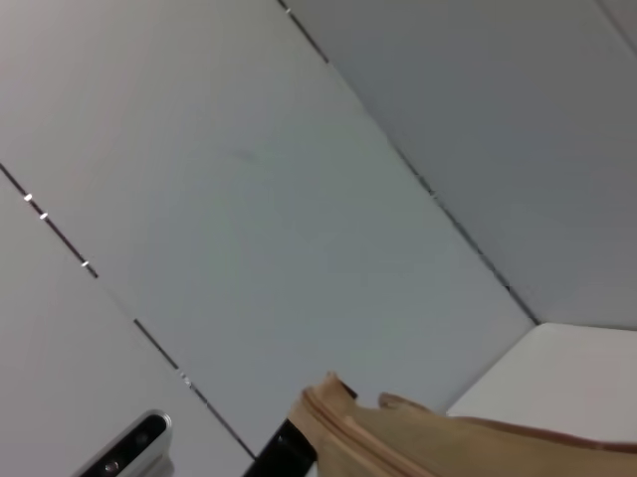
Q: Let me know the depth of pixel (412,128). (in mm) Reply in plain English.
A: Pixel (412,128) lies at roughly 761 mm from the camera.
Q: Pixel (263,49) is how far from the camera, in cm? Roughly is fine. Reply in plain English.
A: Pixel (263,49) appears at a camera distance of 79 cm.
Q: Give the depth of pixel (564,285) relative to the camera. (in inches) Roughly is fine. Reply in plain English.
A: Along the camera's viewing axis, pixel (564,285) is 28 in out.
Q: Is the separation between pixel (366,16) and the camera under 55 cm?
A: no
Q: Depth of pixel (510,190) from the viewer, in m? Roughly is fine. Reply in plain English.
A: The distance between the lens and pixel (510,190) is 0.68 m.
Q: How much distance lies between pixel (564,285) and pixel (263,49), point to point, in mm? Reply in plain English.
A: The straight-line distance between pixel (564,285) and pixel (263,49) is 482 mm.
